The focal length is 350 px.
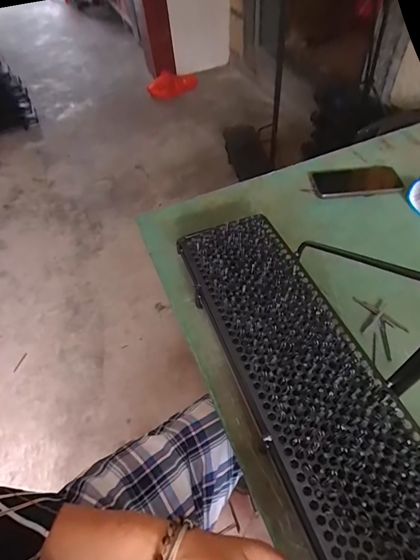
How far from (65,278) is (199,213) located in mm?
1047

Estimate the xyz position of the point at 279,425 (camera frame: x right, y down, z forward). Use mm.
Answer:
(71, 148, 353)

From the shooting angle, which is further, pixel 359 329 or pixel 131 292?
pixel 131 292

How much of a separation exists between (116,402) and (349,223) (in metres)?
0.851

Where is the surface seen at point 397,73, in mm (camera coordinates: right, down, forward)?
(695, -763, 1283)

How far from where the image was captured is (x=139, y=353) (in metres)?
1.181

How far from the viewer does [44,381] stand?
116.9 centimetres

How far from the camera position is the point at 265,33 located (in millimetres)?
2122

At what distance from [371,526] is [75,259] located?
1.400m

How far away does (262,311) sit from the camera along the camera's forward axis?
430 millimetres

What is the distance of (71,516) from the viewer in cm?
28.5

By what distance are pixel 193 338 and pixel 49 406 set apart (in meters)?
0.859

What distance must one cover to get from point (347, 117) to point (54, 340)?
1.443 m

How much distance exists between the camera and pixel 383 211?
25.14 inches

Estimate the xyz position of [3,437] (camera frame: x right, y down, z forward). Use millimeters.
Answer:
(-613, 469, 1030)

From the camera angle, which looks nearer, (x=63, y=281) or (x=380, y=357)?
(x=380, y=357)

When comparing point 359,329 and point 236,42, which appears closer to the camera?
point 359,329

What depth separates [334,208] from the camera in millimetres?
657

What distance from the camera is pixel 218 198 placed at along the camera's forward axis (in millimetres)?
678

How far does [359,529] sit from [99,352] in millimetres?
1044

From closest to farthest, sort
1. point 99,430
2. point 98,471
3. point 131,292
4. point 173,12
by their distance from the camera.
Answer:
1. point 98,471
2. point 99,430
3. point 131,292
4. point 173,12

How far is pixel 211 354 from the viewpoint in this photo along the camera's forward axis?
1.596 ft

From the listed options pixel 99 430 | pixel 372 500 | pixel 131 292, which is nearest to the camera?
pixel 372 500
